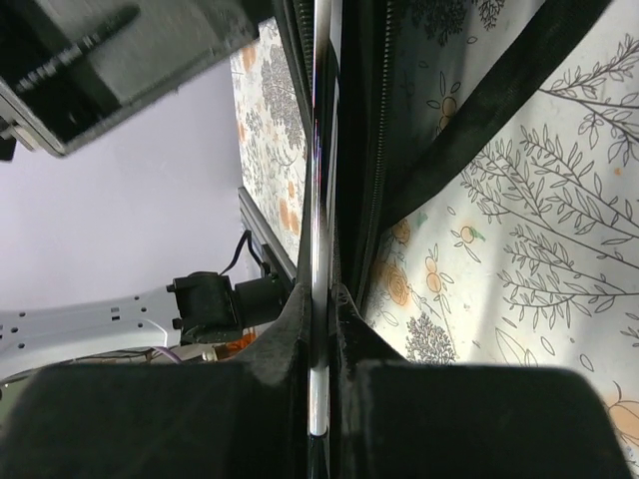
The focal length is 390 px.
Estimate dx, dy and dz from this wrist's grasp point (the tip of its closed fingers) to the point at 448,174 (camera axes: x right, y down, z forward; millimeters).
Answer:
(60, -52, 32)

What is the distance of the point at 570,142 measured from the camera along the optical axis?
126mm

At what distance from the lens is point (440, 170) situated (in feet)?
0.61

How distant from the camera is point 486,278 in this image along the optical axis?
0.573 feet

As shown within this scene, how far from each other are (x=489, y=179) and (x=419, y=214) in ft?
0.18

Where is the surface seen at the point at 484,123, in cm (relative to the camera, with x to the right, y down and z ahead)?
(6.4, -4.8, 15.3)

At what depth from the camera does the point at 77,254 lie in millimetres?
720

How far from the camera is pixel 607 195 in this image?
118 mm

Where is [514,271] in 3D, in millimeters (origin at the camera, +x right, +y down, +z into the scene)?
(78, 11, 159)

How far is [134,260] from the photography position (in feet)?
2.52

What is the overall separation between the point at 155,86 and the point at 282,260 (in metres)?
0.42

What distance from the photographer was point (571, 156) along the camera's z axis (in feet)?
0.42

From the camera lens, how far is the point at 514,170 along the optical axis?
0.489ft

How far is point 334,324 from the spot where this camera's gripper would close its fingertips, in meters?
0.05

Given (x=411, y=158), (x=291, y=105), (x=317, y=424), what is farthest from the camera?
(x=291, y=105)

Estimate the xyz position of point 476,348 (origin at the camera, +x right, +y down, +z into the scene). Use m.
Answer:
(0.075, 0.052, 0.191)

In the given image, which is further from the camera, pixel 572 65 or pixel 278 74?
pixel 278 74

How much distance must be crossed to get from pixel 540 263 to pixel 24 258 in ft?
2.69

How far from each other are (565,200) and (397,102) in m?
0.11

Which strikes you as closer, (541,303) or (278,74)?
(541,303)

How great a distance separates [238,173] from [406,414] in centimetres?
76.9

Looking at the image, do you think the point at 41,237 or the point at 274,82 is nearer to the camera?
the point at 274,82

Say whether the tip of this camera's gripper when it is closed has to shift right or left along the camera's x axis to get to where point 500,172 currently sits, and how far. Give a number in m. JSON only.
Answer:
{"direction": "right", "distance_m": 0.073}

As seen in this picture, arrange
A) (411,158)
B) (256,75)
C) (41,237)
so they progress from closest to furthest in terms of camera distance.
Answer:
(411,158) → (256,75) → (41,237)

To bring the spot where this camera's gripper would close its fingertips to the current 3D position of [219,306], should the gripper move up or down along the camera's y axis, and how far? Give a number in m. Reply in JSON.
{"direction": "down", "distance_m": 0.058}

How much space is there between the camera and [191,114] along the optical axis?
67.9 cm

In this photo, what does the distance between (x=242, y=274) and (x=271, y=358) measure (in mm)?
824
